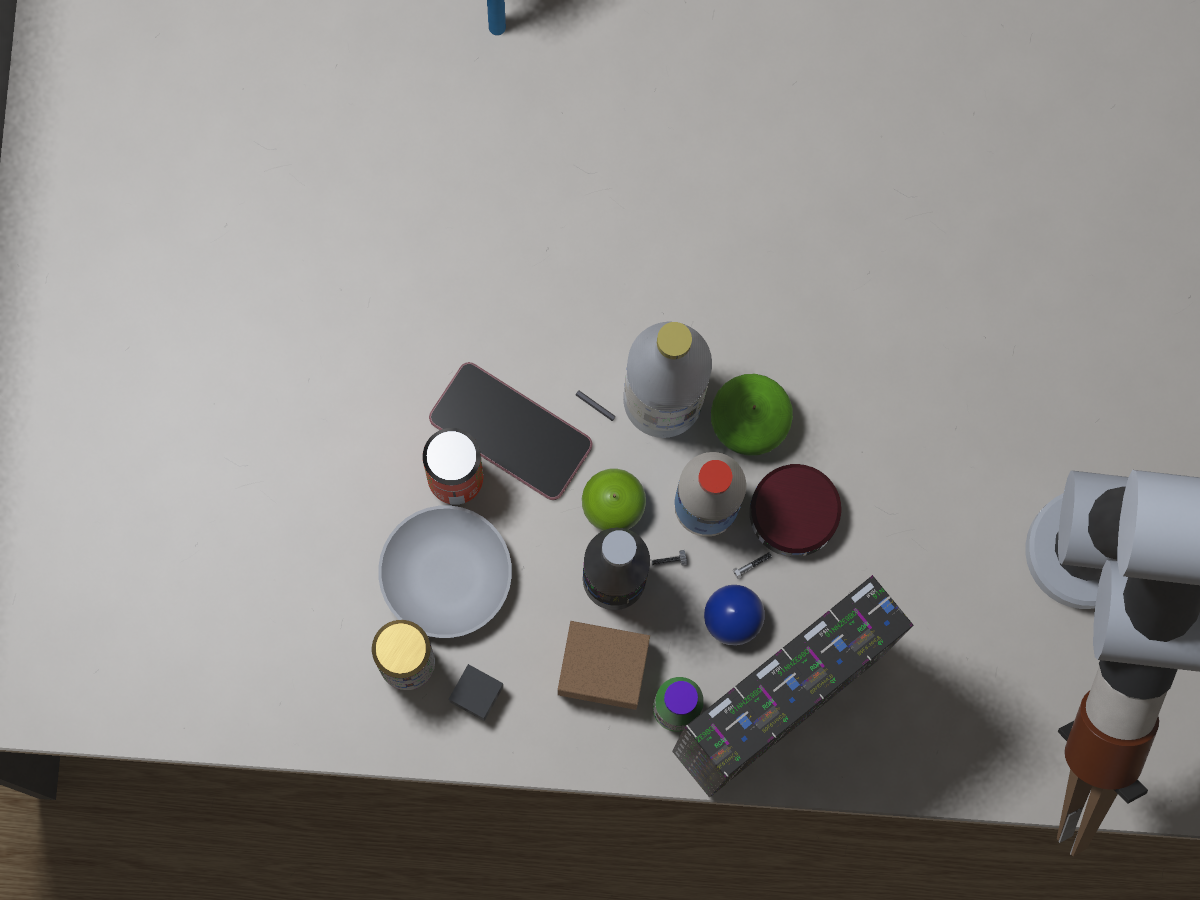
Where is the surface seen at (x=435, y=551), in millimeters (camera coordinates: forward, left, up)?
(3193, 155, -96)

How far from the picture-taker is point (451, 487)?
3.090m

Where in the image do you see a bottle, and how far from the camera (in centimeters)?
(666, 379), 300.0 centimeters

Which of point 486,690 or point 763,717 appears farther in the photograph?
point 486,690

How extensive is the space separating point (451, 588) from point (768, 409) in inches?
13.51

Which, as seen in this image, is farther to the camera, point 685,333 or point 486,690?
point 486,690

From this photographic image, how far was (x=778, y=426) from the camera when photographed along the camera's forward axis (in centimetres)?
315.9

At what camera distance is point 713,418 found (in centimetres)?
317.5

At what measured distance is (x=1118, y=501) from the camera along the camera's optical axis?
111.80 inches

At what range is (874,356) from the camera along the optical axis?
3233 mm

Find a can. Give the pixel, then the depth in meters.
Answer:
(795, 510), 3.173 meters

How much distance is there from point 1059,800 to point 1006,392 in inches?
15.36

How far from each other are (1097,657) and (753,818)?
1.132m

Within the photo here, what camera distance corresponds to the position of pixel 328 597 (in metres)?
3.189

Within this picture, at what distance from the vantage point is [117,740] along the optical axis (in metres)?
3.165

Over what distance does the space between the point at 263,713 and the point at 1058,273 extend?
86.6 cm

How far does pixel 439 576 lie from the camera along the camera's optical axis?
10.465ft

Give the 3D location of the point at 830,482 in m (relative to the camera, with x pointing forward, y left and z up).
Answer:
(3.180, -0.217, -0.031)
